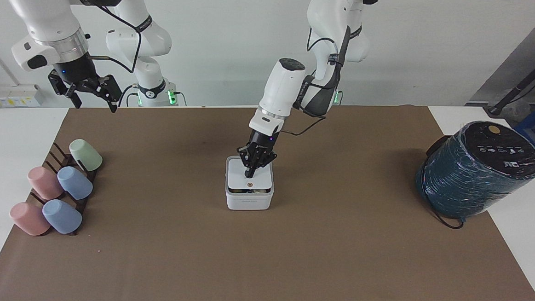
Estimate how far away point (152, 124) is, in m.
1.178
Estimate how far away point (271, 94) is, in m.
0.720
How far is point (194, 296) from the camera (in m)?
0.798
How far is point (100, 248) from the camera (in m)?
0.867
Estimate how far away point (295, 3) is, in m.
1.502
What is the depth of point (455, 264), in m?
0.864
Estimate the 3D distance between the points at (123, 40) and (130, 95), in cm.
36.6
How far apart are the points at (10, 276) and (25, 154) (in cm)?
46.8
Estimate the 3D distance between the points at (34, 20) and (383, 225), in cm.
103.9
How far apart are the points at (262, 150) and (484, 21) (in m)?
1.765
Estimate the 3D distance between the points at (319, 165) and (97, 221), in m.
0.797
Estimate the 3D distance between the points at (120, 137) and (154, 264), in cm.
54.3
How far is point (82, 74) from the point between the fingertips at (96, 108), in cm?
13.7
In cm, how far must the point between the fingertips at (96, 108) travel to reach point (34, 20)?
25.9
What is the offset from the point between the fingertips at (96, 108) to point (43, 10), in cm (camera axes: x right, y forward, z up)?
3.7, -24.5, 11.7
